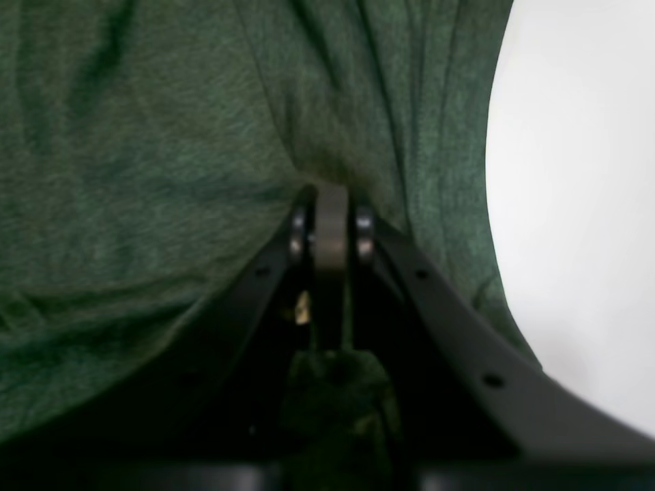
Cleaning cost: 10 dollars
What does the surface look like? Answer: The surface at the right is plain and white.
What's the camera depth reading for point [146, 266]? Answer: Around 145 mm
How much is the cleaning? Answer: The cleaning costs 10 dollars.
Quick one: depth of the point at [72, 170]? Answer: Around 149 mm
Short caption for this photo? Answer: Black gripper over dark green fabric
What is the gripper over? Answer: The gripper is over a piece of dark green cloth.
